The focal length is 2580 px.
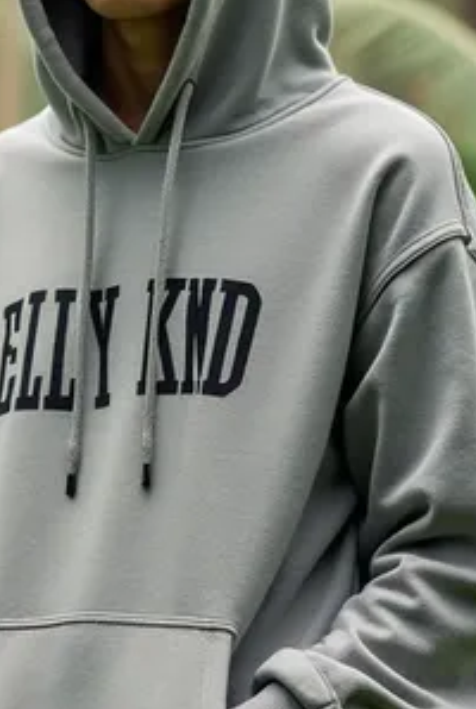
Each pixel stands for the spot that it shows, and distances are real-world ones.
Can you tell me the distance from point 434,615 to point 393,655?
0.19ft

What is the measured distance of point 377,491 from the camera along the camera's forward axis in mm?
2699

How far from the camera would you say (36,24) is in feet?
9.96

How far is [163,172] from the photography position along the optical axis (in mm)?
2870

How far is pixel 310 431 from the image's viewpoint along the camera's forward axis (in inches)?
105

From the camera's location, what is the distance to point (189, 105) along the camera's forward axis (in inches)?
114

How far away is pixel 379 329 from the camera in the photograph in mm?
2716

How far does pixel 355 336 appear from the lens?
2.74m

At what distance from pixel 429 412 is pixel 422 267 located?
0.15 meters

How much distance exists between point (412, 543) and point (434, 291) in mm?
264

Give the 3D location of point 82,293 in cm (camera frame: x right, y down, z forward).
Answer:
(-17, -7, 279)

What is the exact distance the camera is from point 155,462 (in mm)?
2688

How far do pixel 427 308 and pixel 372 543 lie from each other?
255mm

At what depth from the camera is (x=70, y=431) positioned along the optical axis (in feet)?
9.08

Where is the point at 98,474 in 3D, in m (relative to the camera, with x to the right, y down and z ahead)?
(-0.15, 0.13, 2.72)

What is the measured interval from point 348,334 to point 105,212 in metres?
0.34

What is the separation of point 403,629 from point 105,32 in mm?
870

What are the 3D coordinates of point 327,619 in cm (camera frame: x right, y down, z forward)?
(9, 28, 269)
